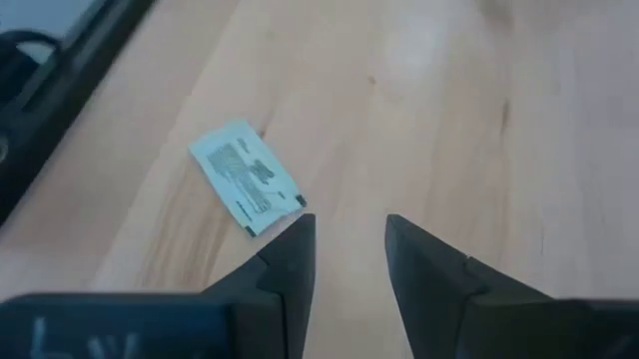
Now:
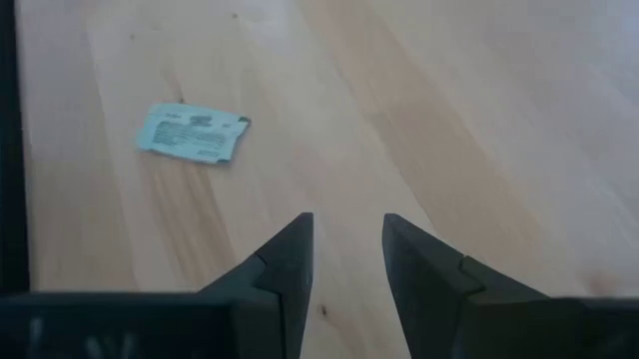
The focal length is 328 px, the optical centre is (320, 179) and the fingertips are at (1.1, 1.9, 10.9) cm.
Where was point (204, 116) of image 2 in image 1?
[268, 168]
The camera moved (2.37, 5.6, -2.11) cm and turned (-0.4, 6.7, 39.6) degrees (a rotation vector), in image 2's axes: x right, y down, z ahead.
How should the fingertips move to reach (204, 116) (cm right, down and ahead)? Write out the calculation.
Match in image 1: (268, 168)
Lens distortion: small
Corrected for the turn = (268, 168) rotated by (0.4, -6.7, -39.6) degrees = (235, 215)
Disparity in y = 215 - 116 = 99 px
Pixels from centre = 215 - 179 = 36 px
Depth = (focal length * move down - pixels from centre * move ahead) / disparity = (328 * 5.6 - 36 * (-2.11)) / 99 = (1836.8 - (-75.96)) / 99 = 1912.76 / 99 = 19.3 cm
Right of the camera = (x - centre x) * depth / focal length = (204 - 320) * 19.3 / 328 = -6.8 cm
Down from the camera = (y - centre y) * depth / focal length = (116 - 179) * 19.3 / 328 = -3.7 cm
Offset = (right, down, depth) - fingertips = (-6.8, -3.7, 19.3) - (1.1, 1.9, 10.9) = (-7.9, -5.6, 8.4) cm
Is that point where the fingertips would close? no
